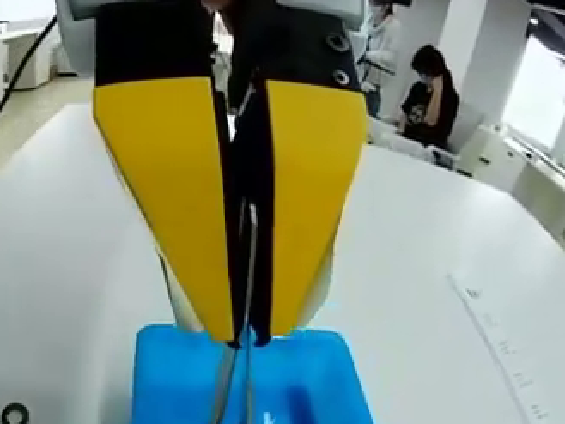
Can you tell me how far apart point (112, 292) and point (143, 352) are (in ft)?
0.364

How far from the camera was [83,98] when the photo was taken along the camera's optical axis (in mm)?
3071

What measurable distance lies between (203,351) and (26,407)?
11.8cm

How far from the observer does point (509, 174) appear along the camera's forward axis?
2.700 m

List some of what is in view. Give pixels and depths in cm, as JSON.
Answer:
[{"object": "container", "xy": [315, 387], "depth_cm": 21.0}]

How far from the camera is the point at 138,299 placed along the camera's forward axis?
0.843ft

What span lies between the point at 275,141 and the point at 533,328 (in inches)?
19.12

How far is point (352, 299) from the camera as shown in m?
0.329

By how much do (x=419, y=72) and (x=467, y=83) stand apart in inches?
83.91

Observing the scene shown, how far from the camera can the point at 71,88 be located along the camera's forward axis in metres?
3.383

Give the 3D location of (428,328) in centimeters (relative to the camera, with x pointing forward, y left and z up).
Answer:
(32.3, -14.6, -10.6)

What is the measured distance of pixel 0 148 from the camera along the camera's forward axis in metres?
1.929

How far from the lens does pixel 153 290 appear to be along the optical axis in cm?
26.8

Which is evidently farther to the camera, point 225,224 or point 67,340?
point 67,340

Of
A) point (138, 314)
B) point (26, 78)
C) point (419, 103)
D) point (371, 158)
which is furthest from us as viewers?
point (26, 78)

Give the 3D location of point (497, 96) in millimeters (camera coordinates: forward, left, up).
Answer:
(3738, -2612, 1523)

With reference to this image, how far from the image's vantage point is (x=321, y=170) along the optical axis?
68 mm

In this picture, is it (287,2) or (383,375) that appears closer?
(287,2)
